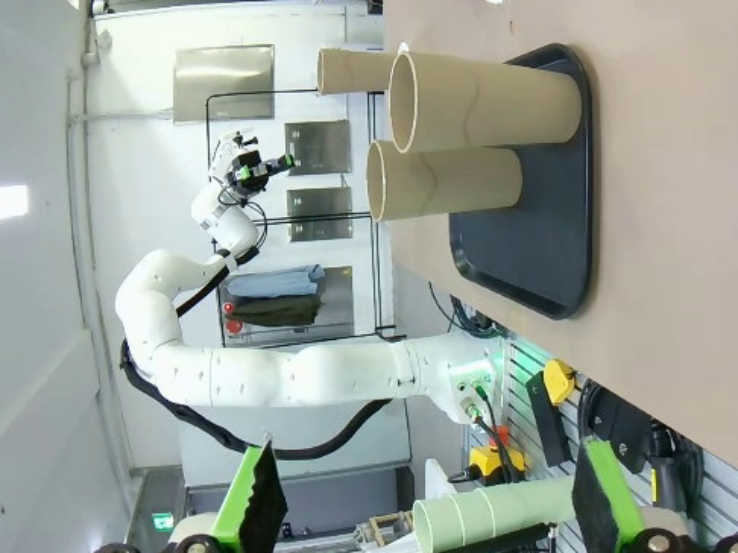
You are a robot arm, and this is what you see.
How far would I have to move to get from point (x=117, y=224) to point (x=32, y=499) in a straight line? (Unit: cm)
226.6cm
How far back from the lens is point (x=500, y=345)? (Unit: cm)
97.7cm
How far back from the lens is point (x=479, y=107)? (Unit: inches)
16.7in
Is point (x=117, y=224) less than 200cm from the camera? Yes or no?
no
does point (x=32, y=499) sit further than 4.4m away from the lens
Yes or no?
no
